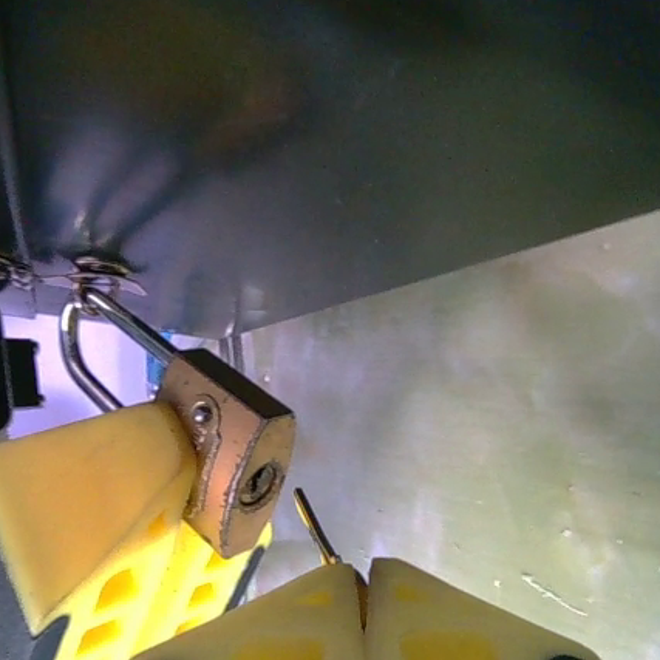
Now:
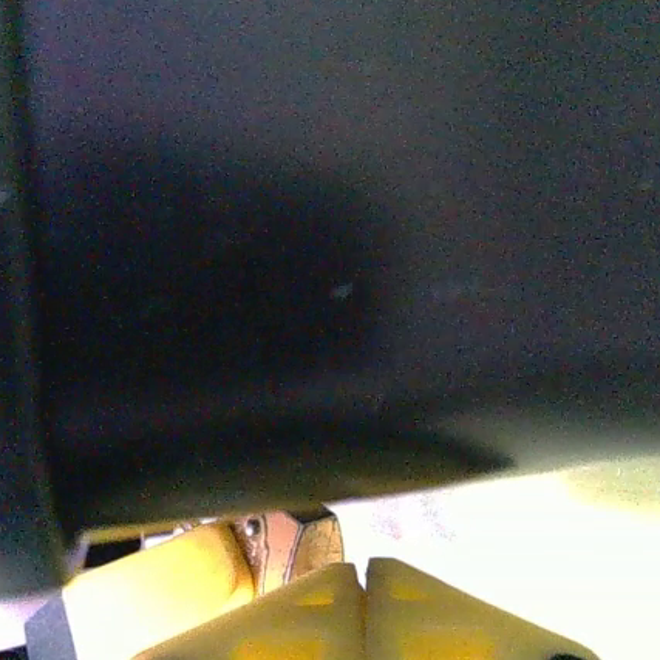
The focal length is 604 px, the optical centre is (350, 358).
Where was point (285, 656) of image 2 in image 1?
moved
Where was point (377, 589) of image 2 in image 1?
on the gripper
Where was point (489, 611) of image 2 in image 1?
on the gripper
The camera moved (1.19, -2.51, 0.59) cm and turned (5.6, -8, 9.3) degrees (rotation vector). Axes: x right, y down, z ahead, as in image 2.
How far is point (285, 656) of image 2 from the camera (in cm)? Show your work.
Match in image 1: it moved, so can't triangulate
Estimated depth ≈ 6.9 cm
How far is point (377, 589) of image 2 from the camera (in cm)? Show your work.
Match in image 1: it moves with the camera, so can't triangulate
Estimated depth ≈ 8.0 cm
